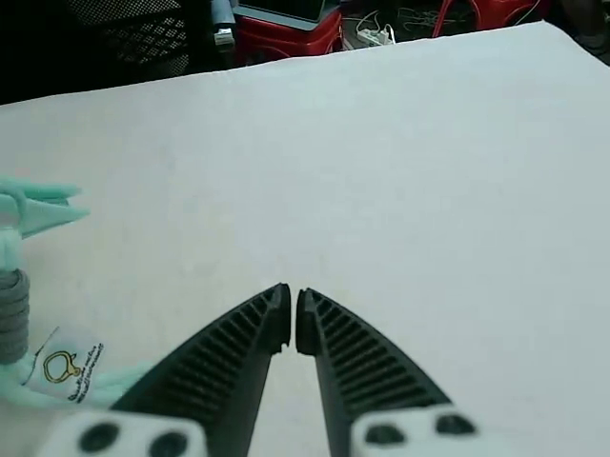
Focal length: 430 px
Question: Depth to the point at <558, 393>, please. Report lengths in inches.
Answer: 10.0 in

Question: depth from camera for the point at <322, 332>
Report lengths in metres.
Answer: 0.114 m

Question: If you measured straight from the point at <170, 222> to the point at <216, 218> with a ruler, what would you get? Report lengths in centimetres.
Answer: 3.6 cm

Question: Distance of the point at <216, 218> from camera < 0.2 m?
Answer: no

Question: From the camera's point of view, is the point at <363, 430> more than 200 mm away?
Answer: no

